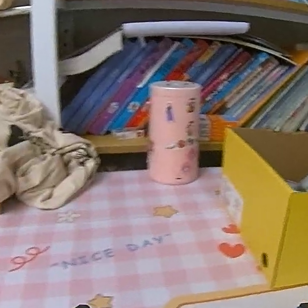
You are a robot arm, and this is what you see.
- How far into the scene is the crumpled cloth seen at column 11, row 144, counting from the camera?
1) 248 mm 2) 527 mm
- 2) 527 mm
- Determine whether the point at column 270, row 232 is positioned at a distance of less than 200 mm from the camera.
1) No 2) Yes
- 1) No
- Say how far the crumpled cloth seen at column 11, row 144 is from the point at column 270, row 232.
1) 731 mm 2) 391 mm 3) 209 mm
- 2) 391 mm
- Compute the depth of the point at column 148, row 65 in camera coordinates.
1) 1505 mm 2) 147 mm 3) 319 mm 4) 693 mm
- 4) 693 mm
